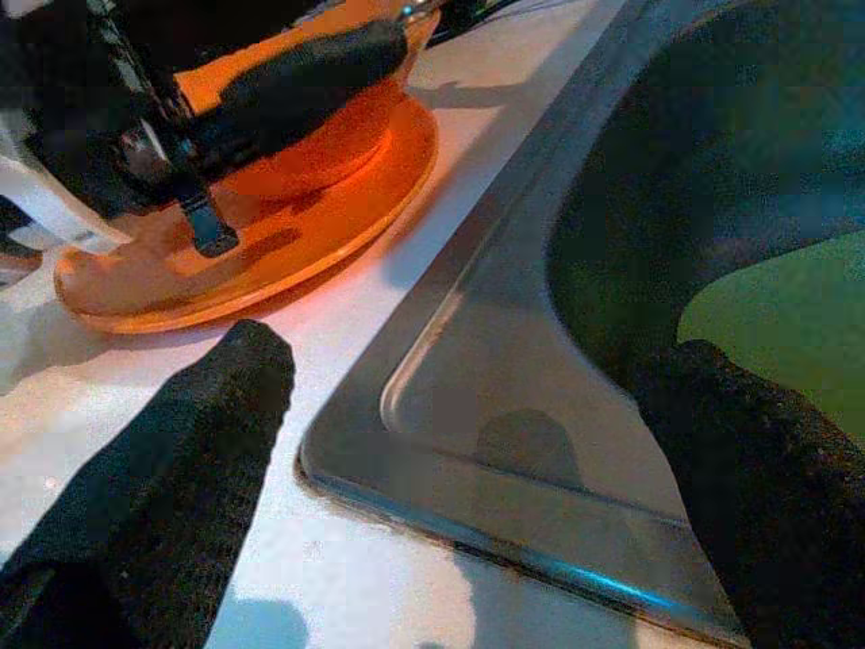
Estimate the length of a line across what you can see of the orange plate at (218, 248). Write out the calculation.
Physical size ≈ 19.3 cm
Edges: (72, 311), (434, 156)
Apparent size = sqrt((434 - 72)^2 + (311 - 156)^2) = 394 px
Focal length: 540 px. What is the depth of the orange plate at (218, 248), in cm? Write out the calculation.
Depth = focal length * physical size / apparent size = 540 * 19.3 / 394 = 26.5 cm
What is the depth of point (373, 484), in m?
0.144
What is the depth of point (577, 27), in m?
0.373
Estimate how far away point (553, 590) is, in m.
0.112
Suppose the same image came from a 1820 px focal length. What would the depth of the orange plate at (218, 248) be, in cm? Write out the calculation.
Depth = focal length * physical size / apparent size = 1820 * 19.3 / 394 = 89.2 cm
